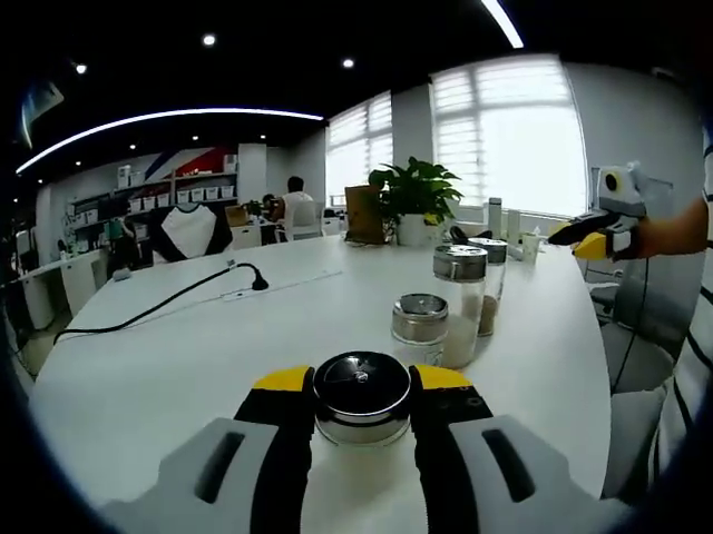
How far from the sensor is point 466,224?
1.016 m

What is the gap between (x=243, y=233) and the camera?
97.94 inches

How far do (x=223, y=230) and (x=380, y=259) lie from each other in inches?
34.90

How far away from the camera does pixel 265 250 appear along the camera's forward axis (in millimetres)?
913

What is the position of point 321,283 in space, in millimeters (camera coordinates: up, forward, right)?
(-41, 497, -92)

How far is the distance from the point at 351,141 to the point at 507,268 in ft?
12.019

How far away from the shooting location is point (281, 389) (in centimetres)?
7.9

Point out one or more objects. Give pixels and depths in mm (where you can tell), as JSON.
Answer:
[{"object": "white table", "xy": [167, 367]}, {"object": "small seasoning bottle", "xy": [360, 397], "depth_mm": 85}]

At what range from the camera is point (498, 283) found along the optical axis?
9.88 inches

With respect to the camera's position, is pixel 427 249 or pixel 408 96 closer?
pixel 427 249

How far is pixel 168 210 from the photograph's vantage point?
2.762 feet

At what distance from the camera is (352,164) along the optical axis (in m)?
3.614

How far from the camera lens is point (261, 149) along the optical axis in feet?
14.555

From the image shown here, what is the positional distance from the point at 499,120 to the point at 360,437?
2.639 metres

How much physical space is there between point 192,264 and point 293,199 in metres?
1.998

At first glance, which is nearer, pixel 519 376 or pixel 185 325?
pixel 519 376

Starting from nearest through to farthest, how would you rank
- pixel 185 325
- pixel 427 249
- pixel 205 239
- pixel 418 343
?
pixel 418 343
pixel 185 325
pixel 427 249
pixel 205 239

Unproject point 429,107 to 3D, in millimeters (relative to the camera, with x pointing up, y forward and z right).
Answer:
(1880, 2276, 781)
